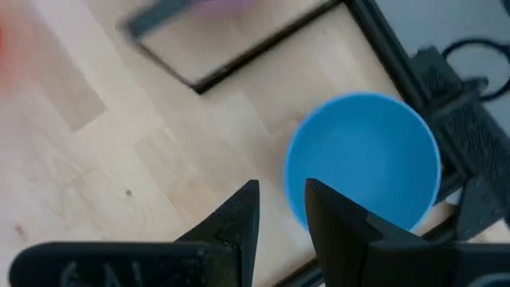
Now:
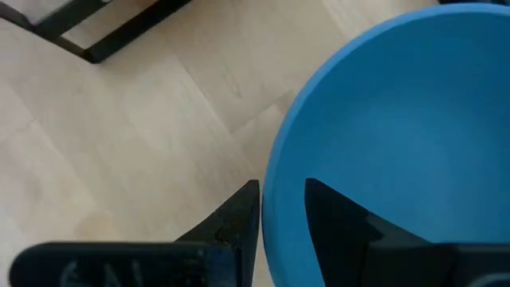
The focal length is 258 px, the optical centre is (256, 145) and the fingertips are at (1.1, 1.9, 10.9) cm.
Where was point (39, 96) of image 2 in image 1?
[168, 111]
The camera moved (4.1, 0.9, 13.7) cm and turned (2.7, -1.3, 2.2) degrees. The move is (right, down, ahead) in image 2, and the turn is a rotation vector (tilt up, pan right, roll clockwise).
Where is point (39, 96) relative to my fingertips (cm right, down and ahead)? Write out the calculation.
Match in image 1: (168, 111)
Lens distortion: small
Without the rotation = (168, 111) rotated by (-2.7, 1.3, -2.2) degrees = (174, 127)
Parallax in x = 174 - 39 = 135 px
Pixels from centre = 174 - 256 = -82 px
Depth = (focal length × move right - pixels from centre × move ahead) / parallax = (258 × 4.1 - (-82) × 13.7) / 135 = (1057.8 - (-1123.4)) / 135 = 2181.2 / 135 = 16.2 cm
Right of the camera ≈ -13.8 cm
Down from the camera ≈ -3.1 cm
From the fingertips = (right, down, depth) - fingertips = (-13.8, -3.1, 16.2) - (1.1, 1.9, 10.9) = (-14.9, -5.0, 5.3) cm
Is that point where the fingertips would close? no
